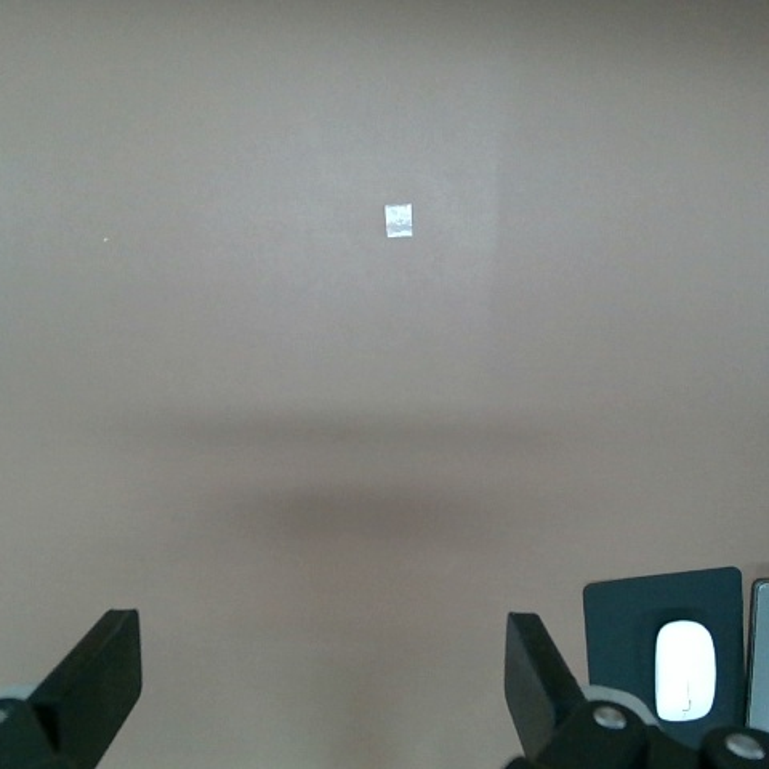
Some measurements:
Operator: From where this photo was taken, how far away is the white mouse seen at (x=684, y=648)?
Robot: ~24.7 in
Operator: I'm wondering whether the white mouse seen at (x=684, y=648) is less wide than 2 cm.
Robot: no
